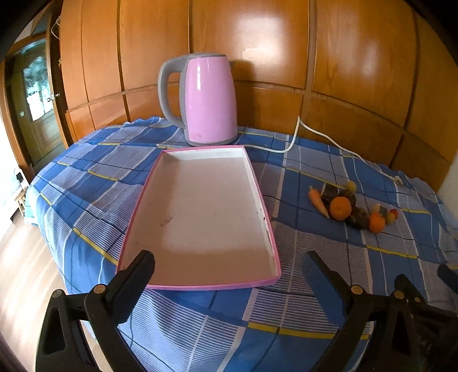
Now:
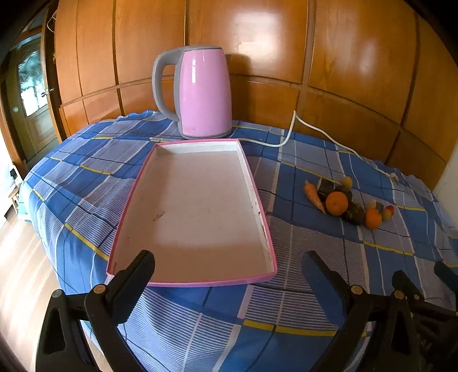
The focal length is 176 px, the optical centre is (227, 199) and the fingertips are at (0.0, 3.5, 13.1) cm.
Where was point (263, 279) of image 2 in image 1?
[267, 283]
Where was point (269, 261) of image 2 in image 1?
[273, 266]
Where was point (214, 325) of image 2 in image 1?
[219, 327]
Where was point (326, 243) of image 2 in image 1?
[330, 248]
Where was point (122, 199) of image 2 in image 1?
[130, 204]
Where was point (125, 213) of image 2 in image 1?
[134, 219]
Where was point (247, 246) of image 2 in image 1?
[252, 250]
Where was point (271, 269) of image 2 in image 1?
[275, 274]
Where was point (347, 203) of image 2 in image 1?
[351, 207]
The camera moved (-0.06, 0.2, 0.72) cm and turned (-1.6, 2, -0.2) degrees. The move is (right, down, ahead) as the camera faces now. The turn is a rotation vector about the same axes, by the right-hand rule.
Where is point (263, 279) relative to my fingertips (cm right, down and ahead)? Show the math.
In image 1: (267, 283)
Lens distortion: too large to triangulate
Depth ≈ 17.2 cm
Right of the camera ≈ 3.8 cm
Down from the camera ≈ 8.6 cm
Offset = (right, down, depth) − fingertips = (3.8, 8.6, 17.2) − (0.0, 3.5, 13.1) = (3.8, 5.1, 4.1) cm
Between the fingers? no
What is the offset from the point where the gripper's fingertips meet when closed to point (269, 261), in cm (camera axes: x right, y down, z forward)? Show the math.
In image 1: (273, 266)
Lens distortion: small
Corrected for the turn = (273, 266) rotated by (1.6, -2, 0.2) degrees = (266, 260)
Shift in x = 266 − 269 = -3 px, too small to triangulate
Depth ≈ 18.6 cm
Right of the camera ≈ 4.7 cm
Down from the camera ≈ 7.0 cm
Offset = (right, down, depth) − fingertips = (4.7, 7.0, 18.6) − (0.0, 3.5, 13.1) = (4.7, 3.5, 5.5) cm
Between the fingers? no
